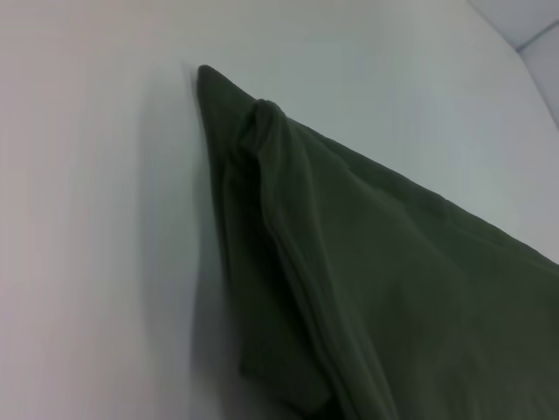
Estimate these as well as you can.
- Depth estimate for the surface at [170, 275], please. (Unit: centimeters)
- 22.4 cm
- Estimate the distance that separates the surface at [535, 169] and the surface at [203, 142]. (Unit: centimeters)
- 57.0 cm
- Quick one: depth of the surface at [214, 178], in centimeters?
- 27.1 cm
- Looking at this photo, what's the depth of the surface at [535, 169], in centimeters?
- 70.4 cm
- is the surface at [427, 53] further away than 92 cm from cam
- no
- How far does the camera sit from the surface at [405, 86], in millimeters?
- 535 mm
